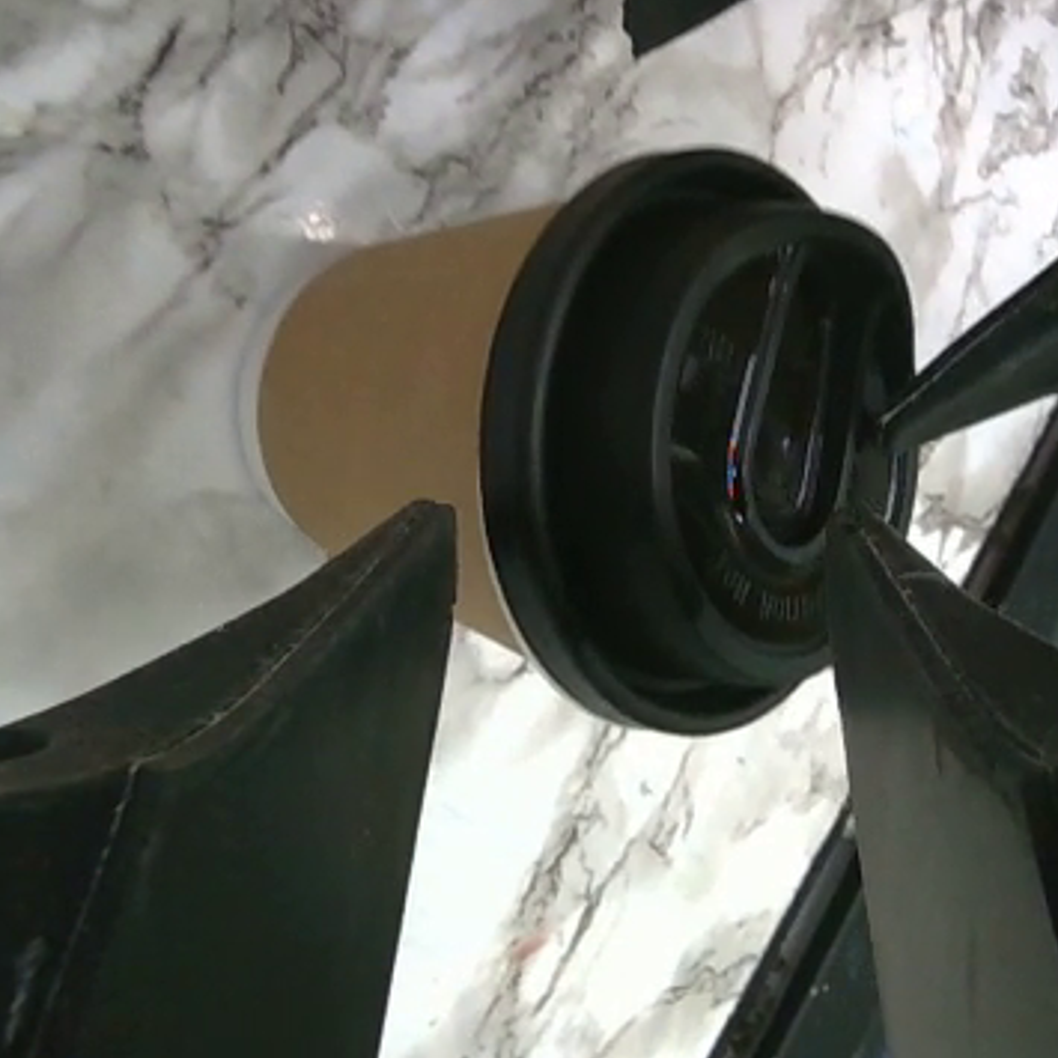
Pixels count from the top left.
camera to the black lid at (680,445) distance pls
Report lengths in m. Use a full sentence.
From the lens, the black lid at (680,445) is about 0.151m away.
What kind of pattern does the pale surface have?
It has a marble pattern with dark grey veins.
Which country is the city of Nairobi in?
Nairobi is in Kenya.
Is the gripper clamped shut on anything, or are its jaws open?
Its jaws are open
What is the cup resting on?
A marble-patterned surface
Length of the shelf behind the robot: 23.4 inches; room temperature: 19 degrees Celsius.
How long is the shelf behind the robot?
23.4 inches
